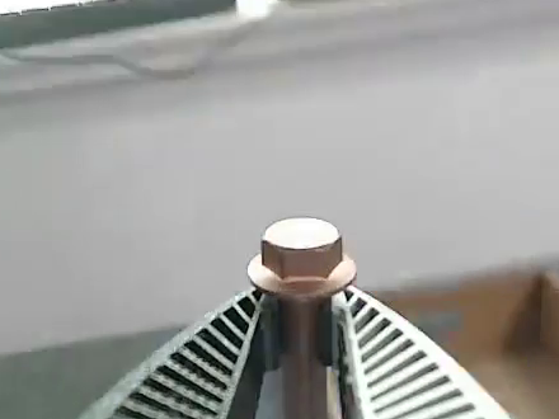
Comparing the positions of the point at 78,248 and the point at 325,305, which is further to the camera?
the point at 78,248

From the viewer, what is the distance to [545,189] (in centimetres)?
51.9

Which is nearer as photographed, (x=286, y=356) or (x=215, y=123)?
(x=286, y=356)

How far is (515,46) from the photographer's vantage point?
0.464m

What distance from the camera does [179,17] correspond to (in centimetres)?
43.8

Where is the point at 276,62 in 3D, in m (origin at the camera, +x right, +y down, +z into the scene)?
(-0.002, -0.116, 0.453)

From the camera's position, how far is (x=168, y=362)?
10.0cm

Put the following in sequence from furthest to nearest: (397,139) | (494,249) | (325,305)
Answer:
(494,249) > (397,139) > (325,305)

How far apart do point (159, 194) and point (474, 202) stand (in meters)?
0.281

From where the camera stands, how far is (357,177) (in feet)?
1.632

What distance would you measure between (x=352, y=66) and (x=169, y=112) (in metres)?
0.151

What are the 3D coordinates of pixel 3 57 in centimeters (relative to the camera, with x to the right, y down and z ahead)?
(-20.1, -11.1, 43.5)

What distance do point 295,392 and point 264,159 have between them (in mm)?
367

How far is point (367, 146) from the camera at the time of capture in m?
0.487

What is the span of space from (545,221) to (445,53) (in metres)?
0.195

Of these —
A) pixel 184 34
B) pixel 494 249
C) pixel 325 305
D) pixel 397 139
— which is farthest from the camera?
pixel 494 249

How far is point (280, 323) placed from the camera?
0.120 metres

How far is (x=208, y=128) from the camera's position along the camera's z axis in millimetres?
470

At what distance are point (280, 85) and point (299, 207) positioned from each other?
4.25 inches

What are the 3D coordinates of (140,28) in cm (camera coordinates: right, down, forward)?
(-10.3, -13.5, 43.7)

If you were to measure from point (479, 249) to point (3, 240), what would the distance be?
0.421 metres

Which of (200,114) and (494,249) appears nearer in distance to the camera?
(200,114)

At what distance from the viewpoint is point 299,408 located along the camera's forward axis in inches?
5.06
